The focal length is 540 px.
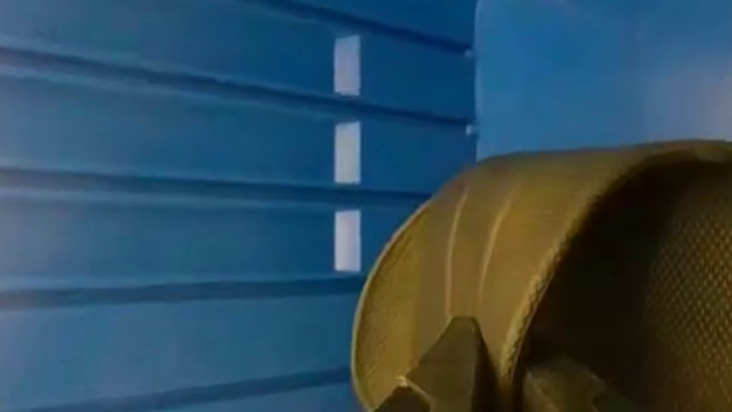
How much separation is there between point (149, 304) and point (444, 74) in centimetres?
12.8

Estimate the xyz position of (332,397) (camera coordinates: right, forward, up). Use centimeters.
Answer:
(-1.1, 17.7, -6.3)

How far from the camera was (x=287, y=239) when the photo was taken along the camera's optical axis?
177 mm

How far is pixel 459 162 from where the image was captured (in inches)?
8.07

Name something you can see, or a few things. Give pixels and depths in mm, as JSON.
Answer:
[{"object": "black slide", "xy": [699, 291], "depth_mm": 116}]

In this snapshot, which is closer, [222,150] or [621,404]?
[621,404]

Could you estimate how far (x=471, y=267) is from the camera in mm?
110

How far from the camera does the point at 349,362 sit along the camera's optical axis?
180 mm

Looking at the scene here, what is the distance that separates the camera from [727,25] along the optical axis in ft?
0.43

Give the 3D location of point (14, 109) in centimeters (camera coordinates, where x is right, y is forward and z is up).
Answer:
(-8.7, 14.9, 2.4)

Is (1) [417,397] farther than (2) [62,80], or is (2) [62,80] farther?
(2) [62,80]

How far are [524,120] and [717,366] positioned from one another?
10.8cm

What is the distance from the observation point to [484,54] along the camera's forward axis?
8.35 inches

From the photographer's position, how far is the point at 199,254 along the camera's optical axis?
16.5 cm

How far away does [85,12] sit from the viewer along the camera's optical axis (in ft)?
0.52

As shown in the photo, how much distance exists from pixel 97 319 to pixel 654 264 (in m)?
0.14

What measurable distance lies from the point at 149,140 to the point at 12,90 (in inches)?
1.26

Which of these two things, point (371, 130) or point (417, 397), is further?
point (371, 130)
